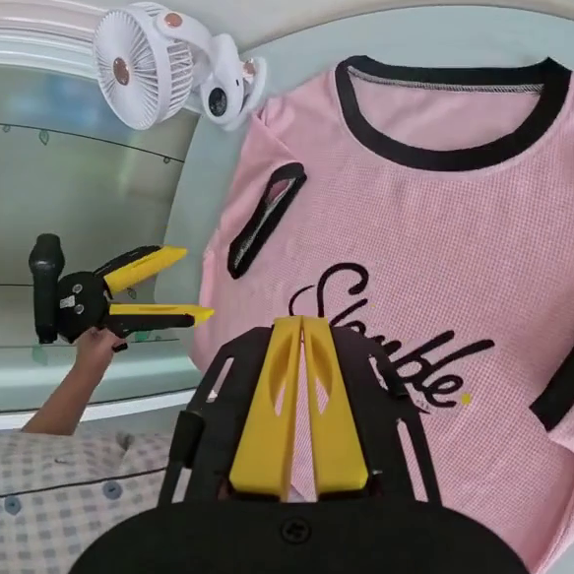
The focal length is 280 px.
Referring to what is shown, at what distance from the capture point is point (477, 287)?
0.198 metres

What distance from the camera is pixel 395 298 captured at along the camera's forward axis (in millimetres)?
247

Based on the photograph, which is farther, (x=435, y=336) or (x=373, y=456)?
(x=435, y=336)

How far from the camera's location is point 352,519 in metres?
0.041

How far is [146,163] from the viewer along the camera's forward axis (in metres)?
0.634

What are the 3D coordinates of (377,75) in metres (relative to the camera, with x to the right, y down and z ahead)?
(0.096, -0.236, 0.250)

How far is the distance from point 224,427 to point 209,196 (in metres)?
0.484

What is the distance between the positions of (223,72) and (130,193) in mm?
419

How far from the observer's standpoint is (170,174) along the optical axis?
68.8 cm

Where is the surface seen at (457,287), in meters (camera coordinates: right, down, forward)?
(0.144, -0.002, 0.209)

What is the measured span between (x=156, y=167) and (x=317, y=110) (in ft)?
1.712

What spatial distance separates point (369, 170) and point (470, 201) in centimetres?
10.5

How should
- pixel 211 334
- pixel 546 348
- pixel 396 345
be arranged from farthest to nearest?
pixel 211 334 → pixel 396 345 → pixel 546 348

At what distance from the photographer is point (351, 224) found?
27.9 centimetres

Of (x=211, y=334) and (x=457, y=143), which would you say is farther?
(x=211, y=334)

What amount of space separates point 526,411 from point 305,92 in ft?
1.410

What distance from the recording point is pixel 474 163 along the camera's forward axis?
0.195 m

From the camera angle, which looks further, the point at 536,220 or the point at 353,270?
the point at 353,270

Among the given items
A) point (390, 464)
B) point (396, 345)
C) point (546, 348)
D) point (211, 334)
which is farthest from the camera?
point (211, 334)

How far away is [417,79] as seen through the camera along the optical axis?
0.221 m

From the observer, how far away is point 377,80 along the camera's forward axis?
0.250 meters

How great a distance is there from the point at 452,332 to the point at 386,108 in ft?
0.760

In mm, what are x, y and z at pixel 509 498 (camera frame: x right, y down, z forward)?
(207, 190, 156)
